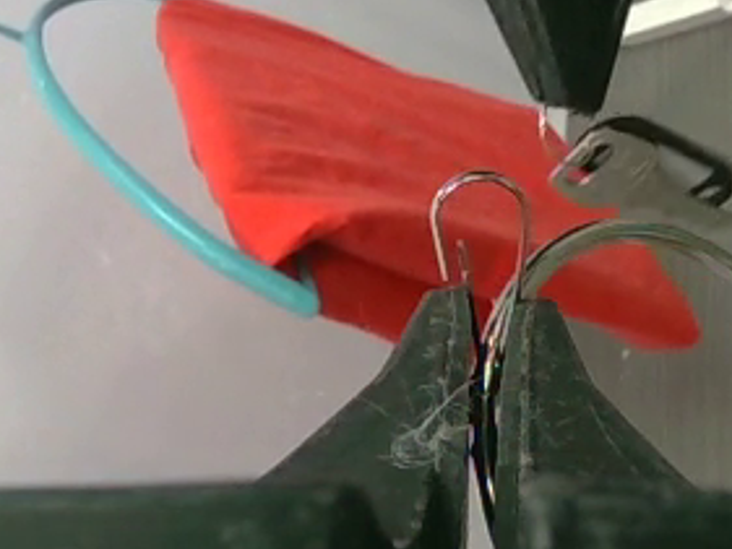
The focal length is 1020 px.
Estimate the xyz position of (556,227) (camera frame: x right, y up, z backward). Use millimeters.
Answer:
(102, 25, -537)

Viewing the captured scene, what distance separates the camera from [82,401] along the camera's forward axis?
2.468 feet

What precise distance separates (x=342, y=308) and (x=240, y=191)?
0.222ft

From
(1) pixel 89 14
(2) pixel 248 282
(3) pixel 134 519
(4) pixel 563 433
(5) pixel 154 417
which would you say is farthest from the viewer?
(1) pixel 89 14

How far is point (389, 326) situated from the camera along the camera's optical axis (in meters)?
0.47

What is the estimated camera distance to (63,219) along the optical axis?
777 mm

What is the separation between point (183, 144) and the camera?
830mm

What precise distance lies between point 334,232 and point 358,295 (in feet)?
0.12

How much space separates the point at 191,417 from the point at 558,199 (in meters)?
0.35

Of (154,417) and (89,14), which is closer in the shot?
(154,417)

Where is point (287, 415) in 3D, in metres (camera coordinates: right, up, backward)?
(-0.058, -0.107, -0.809)

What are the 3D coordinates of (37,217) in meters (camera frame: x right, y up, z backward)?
(-0.234, 0.043, -0.769)

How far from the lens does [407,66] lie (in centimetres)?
93.3

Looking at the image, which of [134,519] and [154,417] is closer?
[134,519]

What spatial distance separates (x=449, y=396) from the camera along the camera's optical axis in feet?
0.34

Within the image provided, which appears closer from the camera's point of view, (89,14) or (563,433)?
(563,433)

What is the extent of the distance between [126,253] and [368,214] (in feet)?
1.29

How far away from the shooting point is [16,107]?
2.564 ft

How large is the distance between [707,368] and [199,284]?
1.259 feet

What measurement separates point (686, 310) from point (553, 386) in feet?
1.49

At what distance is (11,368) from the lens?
738mm

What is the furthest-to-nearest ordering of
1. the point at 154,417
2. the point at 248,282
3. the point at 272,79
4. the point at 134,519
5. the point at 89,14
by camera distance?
the point at 89,14 → the point at 154,417 → the point at 272,79 → the point at 248,282 → the point at 134,519

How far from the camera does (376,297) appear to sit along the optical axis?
46.3 centimetres
